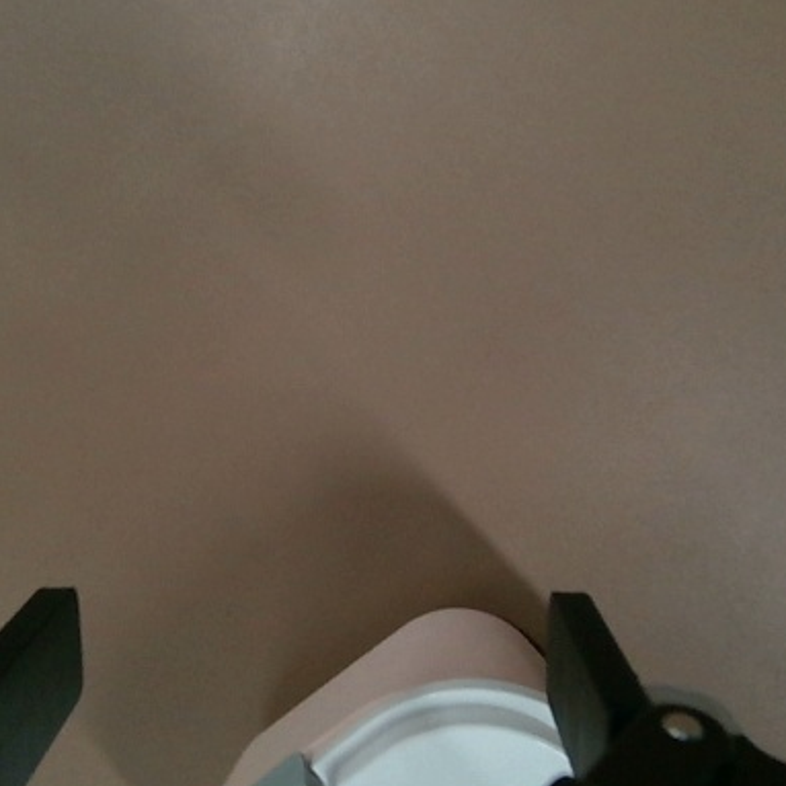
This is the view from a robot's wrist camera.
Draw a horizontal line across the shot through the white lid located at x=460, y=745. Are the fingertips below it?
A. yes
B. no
B.
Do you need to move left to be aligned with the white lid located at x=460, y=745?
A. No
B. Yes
A.
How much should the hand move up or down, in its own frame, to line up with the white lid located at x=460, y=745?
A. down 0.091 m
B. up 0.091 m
A.
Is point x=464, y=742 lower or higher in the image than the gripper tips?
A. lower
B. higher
A.
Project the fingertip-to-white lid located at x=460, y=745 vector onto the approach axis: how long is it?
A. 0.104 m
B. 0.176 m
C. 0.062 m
A.
